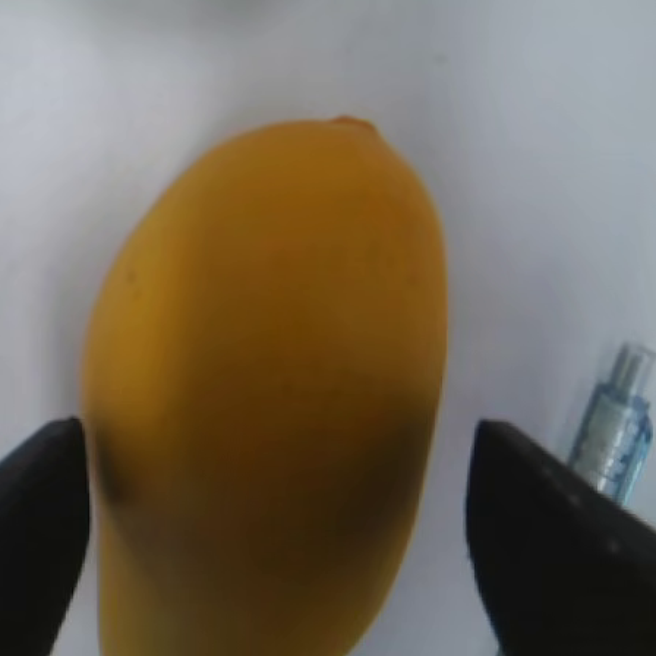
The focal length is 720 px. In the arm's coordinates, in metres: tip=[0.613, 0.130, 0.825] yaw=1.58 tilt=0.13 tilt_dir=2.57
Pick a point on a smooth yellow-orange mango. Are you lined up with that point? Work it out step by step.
Smooth yellow-orange mango: pixel (265, 350)
Going straight down, the gripper lands at: (277, 493)
Gap right in the picture ≈ -0.003 m
Gap up in the picture ≈ 0.028 m
Picture right, in the arm's axes = (cos(yaw), sin(yaw)) = (cos(1.58), sin(1.58)) = (-0.009, 1.000)
Picture up, in the arm's axes = (-sin(yaw), cos(yaw)) = (-1.000, -0.009)
Move = gap right · picture right + gap up · picture up = -0.003 · (-0.009, 1.000) + 0.028 · (-1.000, -0.009) = (-0.028, -0.003) m
Target = tip + move = (0.613, 0.130) + (-0.028, -0.003) = (0.585, 0.127) m
Distance to move = √((-0.028)² + (-0.003)²) = 0.028 m
Lined up (within 0.02 m)? 0.028 ≥ 0.02, so no
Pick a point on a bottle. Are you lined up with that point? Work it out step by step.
Bottle: pixel (614, 441)
Going straight down, the gripper lands at: (277, 493)
Gap right in the picture ≈ 0.080 m
Gap up in the picture ≈ -0.012 m (as if seen from straight overhead; perspective puts the point's pixel above the landing spot)
Picture right, in the arm's axes = (cos(yaw), sin(yaw)) = (cos(1.58), sin(1.58)) = (-0.009, 1.000)
Picture up, in the arm's axes = (-sin(yaw), cos(yaw)) = (-1.000, -0.009)
Move = gap right · picture right + gap up · picture up = 0.080 · (-0.009, 1.000) + (-0.012) · (-1.000, -0.009) = (0.011, 0.080) m
Target = tip + move = (0.613, 0.130) + (0.011, 0.080) = (0.624, 0.210) m
Distance to move = √(0.011² + 0.080²) = 0.081 m
Lined up (within 0.02 m)? 0.081 ≥ 0.02, so no
